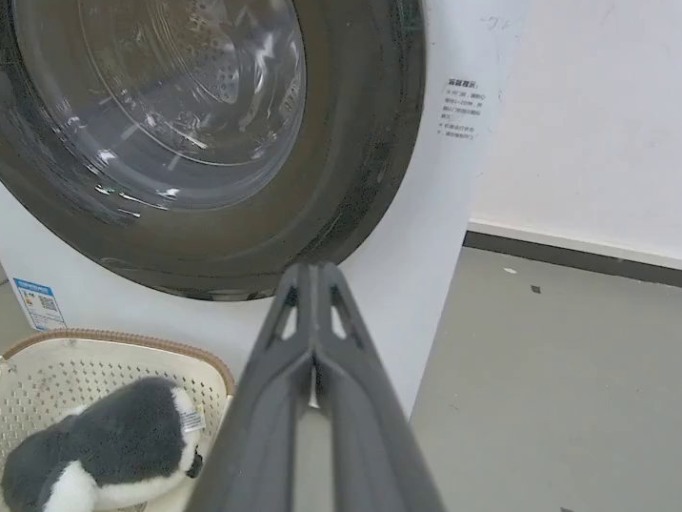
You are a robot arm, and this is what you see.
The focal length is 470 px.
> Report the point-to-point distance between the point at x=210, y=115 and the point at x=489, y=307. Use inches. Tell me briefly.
Around 25.5 in.
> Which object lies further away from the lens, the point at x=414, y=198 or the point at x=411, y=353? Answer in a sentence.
I'd go with the point at x=411, y=353.
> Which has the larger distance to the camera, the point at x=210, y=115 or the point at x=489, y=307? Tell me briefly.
Farther: the point at x=489, y=307
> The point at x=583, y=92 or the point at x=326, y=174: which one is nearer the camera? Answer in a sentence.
The point at x=326, y=174 is nearer.
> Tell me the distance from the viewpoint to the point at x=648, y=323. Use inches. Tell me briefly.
About 35.7 in.
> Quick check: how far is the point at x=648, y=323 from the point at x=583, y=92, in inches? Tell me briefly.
17.5 in or so.
